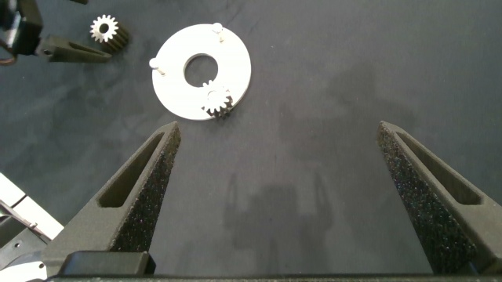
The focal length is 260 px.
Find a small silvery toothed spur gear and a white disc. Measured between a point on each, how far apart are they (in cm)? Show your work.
Small silvery toothed spur gear: pixel (108, 32), depth ≈ 35.6 cm
White disc: pixel (196, 41), depth ≈ 35.3 cm
Difference in the image plane ≈ 12.6 cm
Depth difference = 35.6 - 35.3 = 0.3 cm
Distance = sqrt(difference in the image plane^2 + depth difference^2) = sqrt(12.6^2 + 0.3^2) = 12.6 cm
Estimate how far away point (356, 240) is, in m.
0.301
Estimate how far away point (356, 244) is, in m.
0.301
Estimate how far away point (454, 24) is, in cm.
32.9
